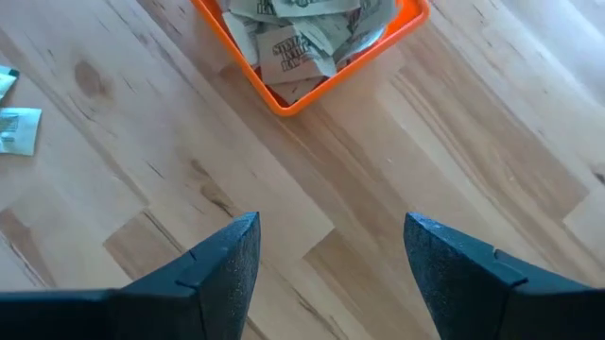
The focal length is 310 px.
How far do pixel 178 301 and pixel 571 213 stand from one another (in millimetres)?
290

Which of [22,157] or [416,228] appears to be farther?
[22,157]

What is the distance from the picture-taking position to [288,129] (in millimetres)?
230

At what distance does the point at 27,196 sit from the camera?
0.709ft

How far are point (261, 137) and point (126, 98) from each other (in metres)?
0.104

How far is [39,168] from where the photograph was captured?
218 millimetres

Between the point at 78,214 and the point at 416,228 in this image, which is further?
the point at 78,214

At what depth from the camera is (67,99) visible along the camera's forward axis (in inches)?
8.83

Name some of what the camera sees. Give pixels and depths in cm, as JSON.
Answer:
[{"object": "bin", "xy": [304, 59], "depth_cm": 19.7}]

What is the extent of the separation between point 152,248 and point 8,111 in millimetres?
144

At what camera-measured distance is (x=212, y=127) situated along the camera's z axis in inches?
8.95

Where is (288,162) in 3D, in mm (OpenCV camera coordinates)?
(-13, -6, 228)

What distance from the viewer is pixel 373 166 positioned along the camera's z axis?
23.0 centimetres

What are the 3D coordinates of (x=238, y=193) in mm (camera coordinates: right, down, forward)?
(-49, 16, 224)

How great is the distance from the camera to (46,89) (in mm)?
224

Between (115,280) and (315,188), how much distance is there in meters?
0.155

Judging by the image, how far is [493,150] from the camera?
236 mm

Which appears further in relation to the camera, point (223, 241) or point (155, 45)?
point (155, 45)
